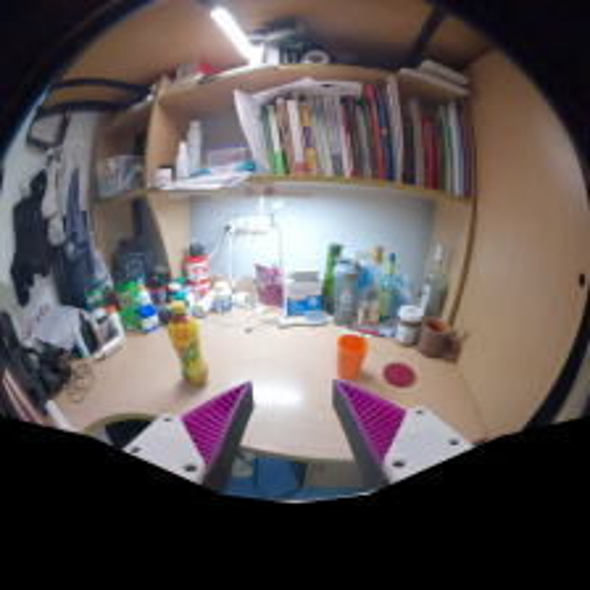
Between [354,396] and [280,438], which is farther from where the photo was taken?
[280,438]

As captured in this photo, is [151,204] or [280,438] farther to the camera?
[151,204]

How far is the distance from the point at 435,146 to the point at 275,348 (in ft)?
2.501

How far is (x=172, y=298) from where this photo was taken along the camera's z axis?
77.9 centimetres

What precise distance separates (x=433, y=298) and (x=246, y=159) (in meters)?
0.811

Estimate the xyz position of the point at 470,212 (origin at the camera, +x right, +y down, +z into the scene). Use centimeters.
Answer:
(49.0, -23.1, 47.5)

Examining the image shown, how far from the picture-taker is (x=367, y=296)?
2.397 feet

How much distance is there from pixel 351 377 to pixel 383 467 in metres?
0.517

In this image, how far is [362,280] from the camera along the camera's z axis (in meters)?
0.715

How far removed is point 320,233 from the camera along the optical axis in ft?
3.090

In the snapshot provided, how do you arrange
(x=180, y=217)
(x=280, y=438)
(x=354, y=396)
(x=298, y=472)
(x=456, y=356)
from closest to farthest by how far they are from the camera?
(x=354, y=396) → (x=280, y=438) → (x=456, y=356) → (x=180, y=217) → (x=298, y=472)

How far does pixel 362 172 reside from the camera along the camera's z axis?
1.762 ft

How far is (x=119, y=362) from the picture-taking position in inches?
19.96

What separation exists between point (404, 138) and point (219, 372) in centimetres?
79.9

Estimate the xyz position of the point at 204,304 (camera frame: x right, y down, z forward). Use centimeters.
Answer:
(-33.1, 3.8, 78.0)

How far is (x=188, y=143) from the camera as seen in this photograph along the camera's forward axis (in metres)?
0.591

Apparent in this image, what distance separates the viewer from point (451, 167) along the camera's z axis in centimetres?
45.0

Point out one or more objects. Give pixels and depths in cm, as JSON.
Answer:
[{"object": "yellow bottle", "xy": [188, 346], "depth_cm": 43.4}, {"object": "worktop", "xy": [277, 356], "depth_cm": 61.7}, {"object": "bookshelf", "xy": [330, 133], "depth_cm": 49.8}, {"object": "orange cup", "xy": [351, 354], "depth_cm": 50.1}]
